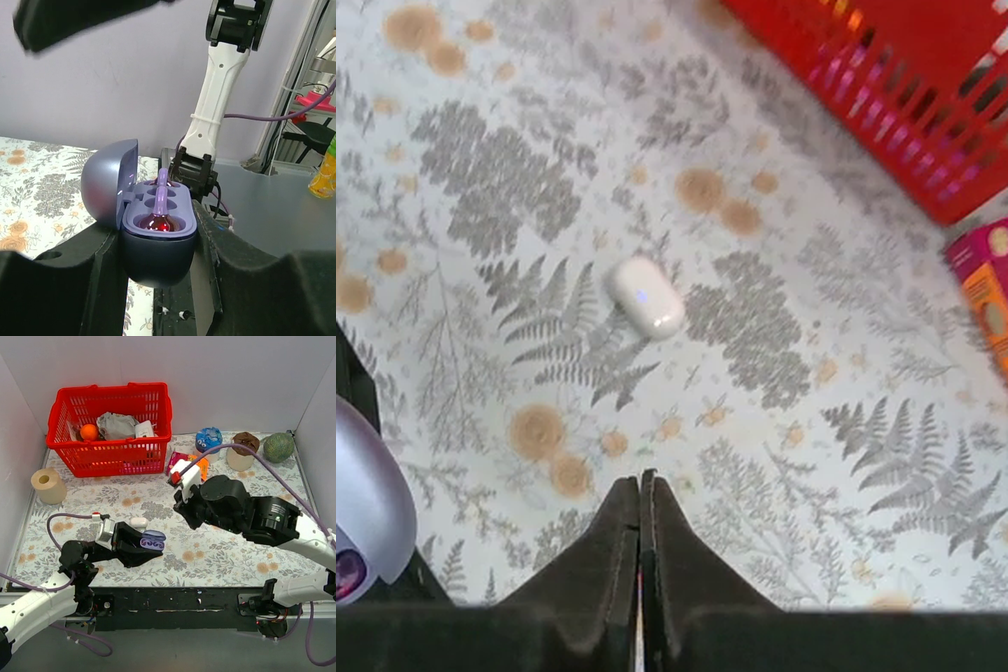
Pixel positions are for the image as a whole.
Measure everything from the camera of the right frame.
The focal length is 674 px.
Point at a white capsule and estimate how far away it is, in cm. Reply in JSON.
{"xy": [648, 296], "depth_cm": 49.8}
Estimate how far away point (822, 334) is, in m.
0.53
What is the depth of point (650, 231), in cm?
53.6
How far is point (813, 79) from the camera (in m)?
0.56
